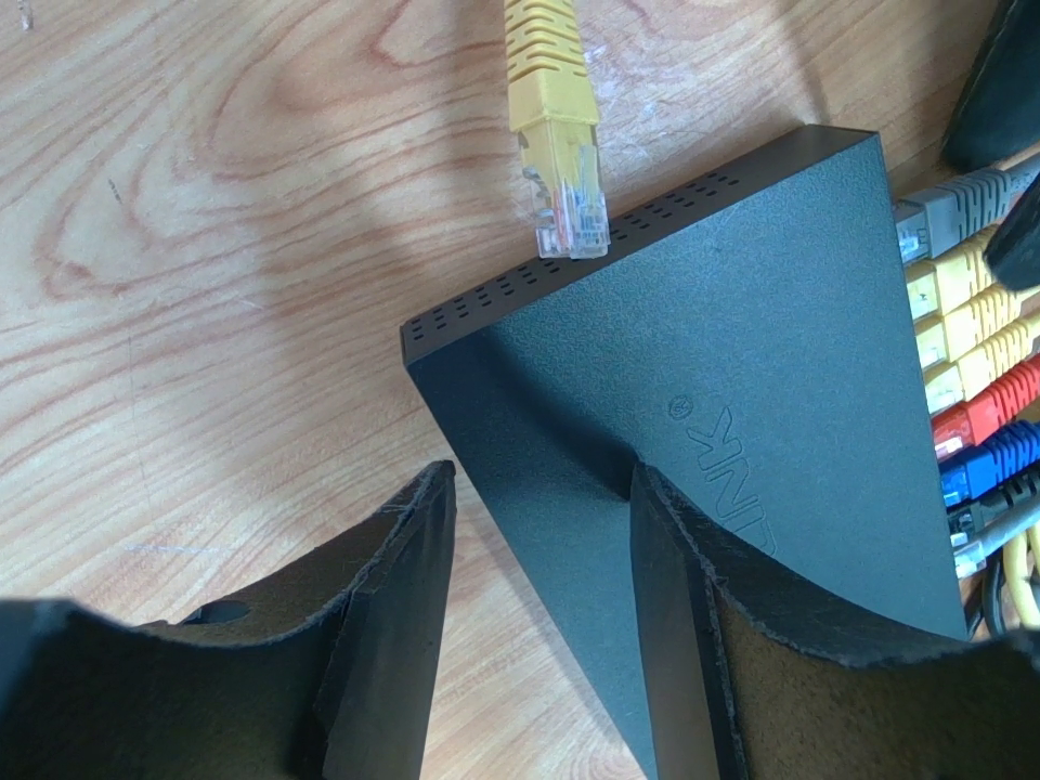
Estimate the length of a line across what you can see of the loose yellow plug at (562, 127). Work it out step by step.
True size ≈ 1.4 cm
Endpoints: (513, 132), (597, 125)
Size in pixels = √((597 − 513)² + (132 − 125)²) = 84 px
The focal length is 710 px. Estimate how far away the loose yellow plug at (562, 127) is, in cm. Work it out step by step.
Depth = focal length × true size / size in pixels = 710 × 1.4 / 84 = 11.8 cm
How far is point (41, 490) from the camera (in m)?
0.149
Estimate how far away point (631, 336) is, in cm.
13.7
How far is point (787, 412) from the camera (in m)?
0.151
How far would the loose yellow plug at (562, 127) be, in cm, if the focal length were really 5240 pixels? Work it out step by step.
Depth = focal length × true size / size in pixels = 5240 × 1.4 / 84 = 87.3 cm
